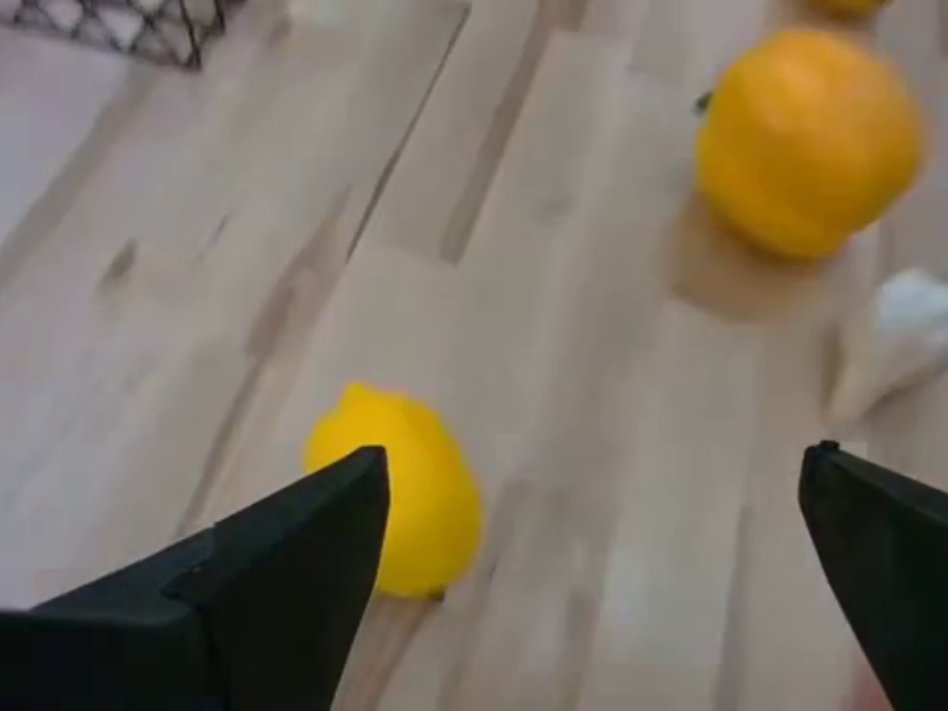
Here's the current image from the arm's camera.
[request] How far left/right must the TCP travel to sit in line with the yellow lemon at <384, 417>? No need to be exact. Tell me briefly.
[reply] The left/right gap between the gripper fingers and the yellow lemon at <384, 417> measures 6cm left.
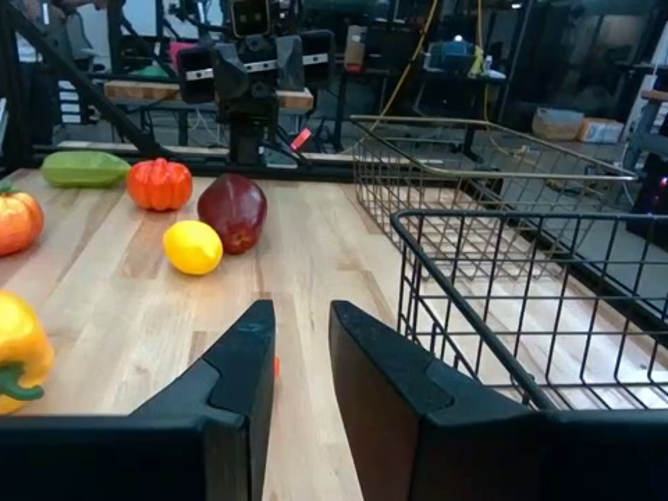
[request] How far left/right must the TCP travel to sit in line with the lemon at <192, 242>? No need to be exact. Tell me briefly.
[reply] The left/right gap between the gripper fingers and the lemon at <192, 242> measures 8cm left.
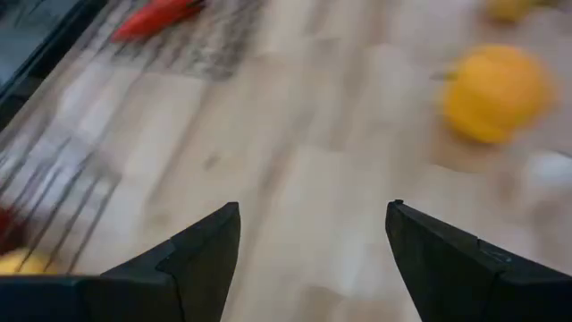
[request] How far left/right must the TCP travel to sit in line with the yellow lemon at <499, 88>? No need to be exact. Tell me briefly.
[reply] The left/right gap between the gripper fingers and the yellow lemon at <499, 88> measures 16cm right.
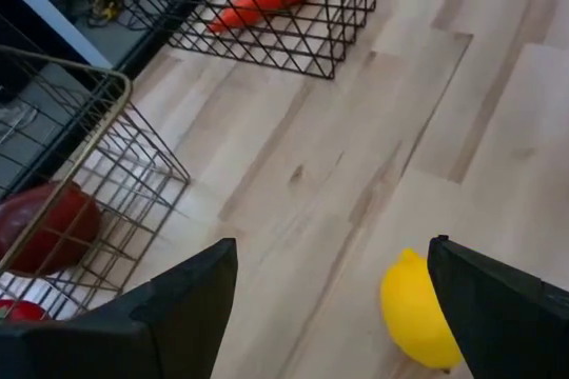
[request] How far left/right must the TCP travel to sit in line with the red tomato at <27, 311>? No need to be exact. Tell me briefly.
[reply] The left/right gap between the gripper fingers and the red tomato at <27, 311> measures 23cm left.
